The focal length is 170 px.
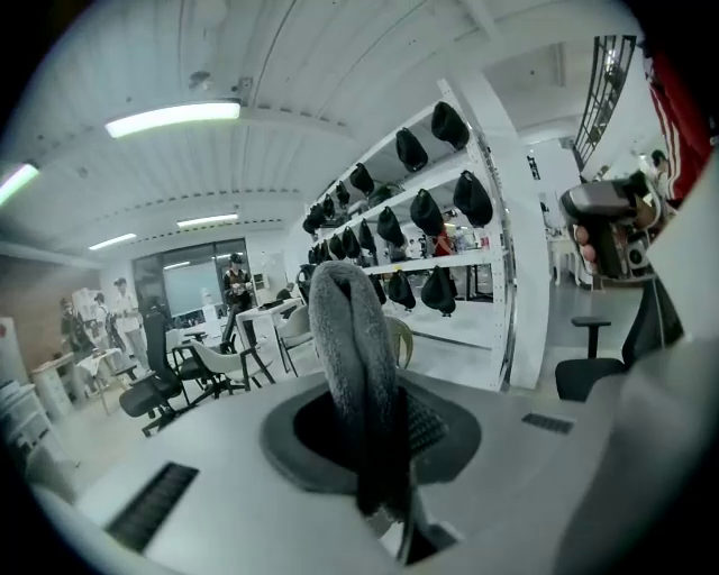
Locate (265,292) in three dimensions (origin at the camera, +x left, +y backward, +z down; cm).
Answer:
(269.5, -429.6, 19.9)

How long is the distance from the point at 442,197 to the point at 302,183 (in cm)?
309.4

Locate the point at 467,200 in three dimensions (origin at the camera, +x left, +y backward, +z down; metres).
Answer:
(-0.446, -0.610, -0.363)

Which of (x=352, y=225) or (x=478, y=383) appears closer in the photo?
(x=478, y=383)

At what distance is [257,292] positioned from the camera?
4.246 metres

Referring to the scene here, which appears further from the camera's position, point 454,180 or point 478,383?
point 478,383

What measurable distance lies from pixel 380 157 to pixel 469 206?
0.874 meters

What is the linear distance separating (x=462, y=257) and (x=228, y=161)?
3.105 meters

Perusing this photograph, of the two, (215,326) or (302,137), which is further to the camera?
(215,326)

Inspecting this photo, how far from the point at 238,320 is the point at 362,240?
1.797 m

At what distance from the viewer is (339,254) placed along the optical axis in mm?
1597

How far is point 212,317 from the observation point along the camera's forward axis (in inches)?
139.21

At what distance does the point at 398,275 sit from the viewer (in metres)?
1.062

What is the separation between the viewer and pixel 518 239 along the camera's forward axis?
0.836 metres

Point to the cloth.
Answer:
[344, 327]

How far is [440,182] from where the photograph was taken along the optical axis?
0.750m

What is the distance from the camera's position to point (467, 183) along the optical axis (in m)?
0.609

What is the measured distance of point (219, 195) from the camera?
2418 millimetres
